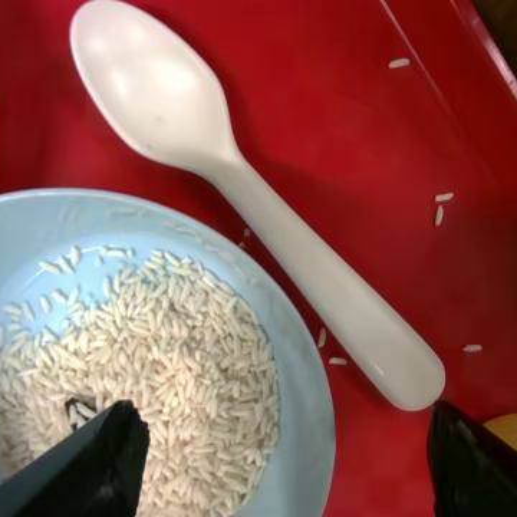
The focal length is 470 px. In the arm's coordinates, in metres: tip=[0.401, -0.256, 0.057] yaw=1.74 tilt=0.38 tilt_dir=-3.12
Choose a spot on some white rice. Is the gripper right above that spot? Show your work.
White rice: pixel (164, 349)
Going straight down, the gripper lands at: (274, 355)
Error right in the picture ≈ -0.034 m
Error up in the picture ≈ 0.002 m
Picture right, in the arm's axes = (cos(yaw), sin(yaw)) = (cos(1.74), sin(1.74)) = (-0.168, 0.986)
Picture up, in the arm's axes = (-sin(yaw), cos(yaw)) = (-0.986, -0.168)
Move = error right × picture right + error up × picture up = -0.034 × (-0.168, 0.986) + 0.002 × (-0.986, -0.168) = (0.004, -0.034) m
Goal = tip + move = (0.401, -0.256) + (0.004, -0.034) = (0.405, -0.290) m
Length of the move = √(0.004² + (-0.034)²) = 0.034 m
Lined up (within 0.02 m)? 0.034 ≥ 0.02, so no
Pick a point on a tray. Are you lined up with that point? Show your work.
Tray: pixel (368, 135)
Going straight down, the gripper lands at: (274, 355)
Error right in the picture ≈ 0.029 m
Error up in the picture ≈ 0.069 m
Picture right, in the arm's axes = (cos(yaw), sin(yaw)) = (cos(1.74), sin(1.74)) = (-0.168, 0.986)
Picture up, in the arm's axes = (-sin(yaw), cos(yaw)) = (-0.986, -0.168)
Move = error right × picture right + error up × picture up = 0.029 × (-0.168, 0.986) + 0.069 × (-0.986, -0.168) = (-0.073, 0.017) m
Goal = tip + move = (0.401, -0.256) + (-0.073, 0.017) = (0.328, -0.239) m
Length of the move = √((-0.073)² + 0.017²) = 0.075 m
Lined up (within 0.02 m)? 0.075 ≥ 0.02, so no
